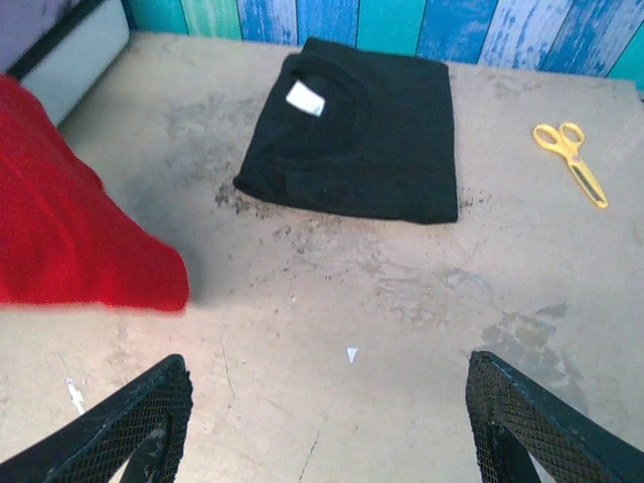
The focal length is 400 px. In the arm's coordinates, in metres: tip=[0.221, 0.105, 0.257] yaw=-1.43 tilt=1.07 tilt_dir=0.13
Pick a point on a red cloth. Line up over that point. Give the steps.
Red cloth: pixel (72, 249)
Where the gripper would land: (326, 458)
Error right in the picture: about -0.149 m
Error up in the picture: about 0.096 m
Picture right, in the arm's axes = (cos(yaw), sin(yaw)) = (cos(-1.43), sin(-1.43)) = (0.140, -0.990)
Picture up, in the arm's axes = (-sin(yaw), cos(yaw)) = (0.990, 0.140)
Move = error right * picture right + error up * picture up = -0.149 * (0.140, -0.990) + 0.096 * (0.990, 0.140) = (0.074, 0.161) m
Target = tip + move = (0.221, 0.105) + (0.074, 0.161) = (0.295, 0.266) m
Distance to move = sqrt(0.074^2 + 0.161^2) = 0.177 m
Lined up to begin with (within 0.02 m)? 0.177 >= 0.02, so no
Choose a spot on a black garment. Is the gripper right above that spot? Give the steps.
Black garment: pixel (374, 158)
Where the gripper would land: (326, 458)
Error right in the picture: about 0.057 m
Error up in the picture: about 0.307 m
Picture right, in the arm's axes = (cos(yaw), sin(yaw)) = (cos(-1.43), sin(-1.43)) = (0.140, -0.990)
Picture up, in the arm's axes = (-sin(yaw), cos(yaw)) = (0.990, 0.140)
Move = error right * picture right + error up * picture up = 0.057 * (0.140, -0.990) + 0.307 * (0.990, 0.140) = (0.312, -0.013) m
Target = tip + move = (0.221, 0.105) + (0.312, -0.013) = (0.533, 0.092) m
Distance to move = sqrt(0.312^2 + (-0.013)^2) = 0.312 m
Lined up (within 0.02 m)? 0.312 >= 0.02, so no
